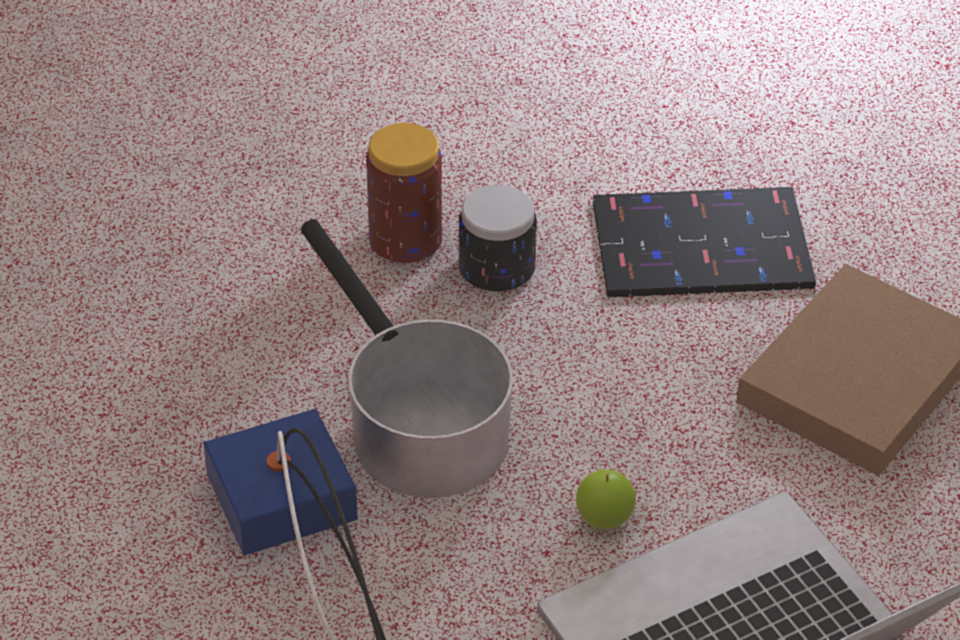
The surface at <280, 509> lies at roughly 2.3 metres from the camera.
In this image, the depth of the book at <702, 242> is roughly 2.6 metres.
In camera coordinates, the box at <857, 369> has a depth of 2.4 metres.
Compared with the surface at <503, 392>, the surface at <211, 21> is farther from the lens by 0.5 metres.
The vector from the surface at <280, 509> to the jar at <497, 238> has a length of 0.4 metres.
